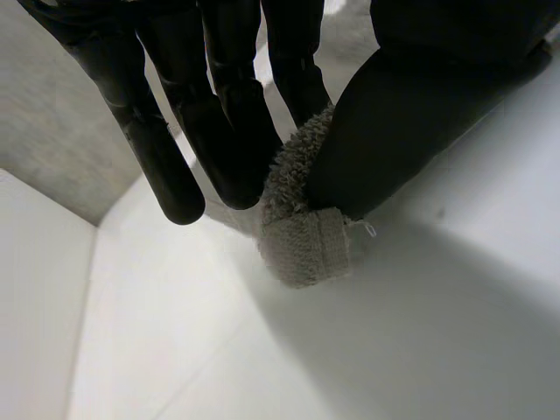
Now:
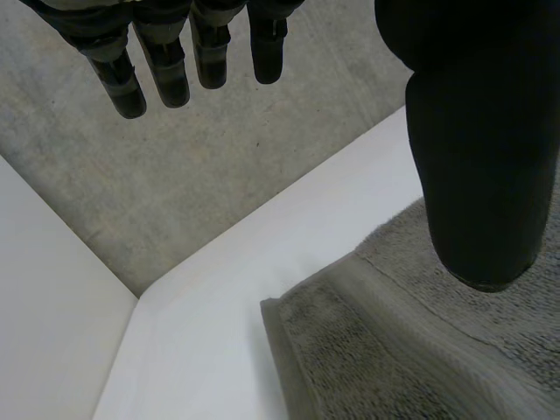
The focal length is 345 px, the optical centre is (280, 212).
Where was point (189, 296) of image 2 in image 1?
[145, 204]
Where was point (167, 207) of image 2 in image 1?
[102, 132]
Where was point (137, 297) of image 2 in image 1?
[96, 226]
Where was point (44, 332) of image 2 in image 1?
[12, 257]
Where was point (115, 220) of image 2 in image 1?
[52, 155]
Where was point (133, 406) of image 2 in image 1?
[117, 292]
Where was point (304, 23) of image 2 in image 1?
out of view
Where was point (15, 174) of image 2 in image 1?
out of view
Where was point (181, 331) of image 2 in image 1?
[144, 229]
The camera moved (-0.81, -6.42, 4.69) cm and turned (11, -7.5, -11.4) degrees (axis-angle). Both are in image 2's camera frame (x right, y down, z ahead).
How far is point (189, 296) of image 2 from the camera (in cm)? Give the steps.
Same point in image 1: (145, 204)
Lens distortion: small
Corrected for the turn = (145, 204) rotated by (-11, 7.5, 11.4) degrees = (191, 248)
Shift in y = 248 − 296 = -48 px
Pixels from centre = 248 − 212 = 36 px
Depth = (focal length × move down − pixels from centre × move ahead) / shift = (345 × (-6.42) − 36 × 4.69) / (-48) = (-2214.9 − 168.84) / (-48) = -2383.74 / (-48) = 49.7 cm
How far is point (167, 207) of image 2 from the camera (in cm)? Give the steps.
Same point in image 1: (102, 132)
Lens distortion: small
Corrected for the turn = (102, 132) rotated by (-11, 7.5, 11.4) degrees = (171, 175)
Shift in y = 175 − 207 = -32 px
Pixels from centre = 175 − 212 = -37 px
Depth = (focal length × move down − pixels from centre × move ahead) / shift = (345 × (-6.42) − (-37) × 4.69) / (-32) = (-2214.9 − (-173.53)) / (-32) = -2041.37 / (-32) = 63.8 cm
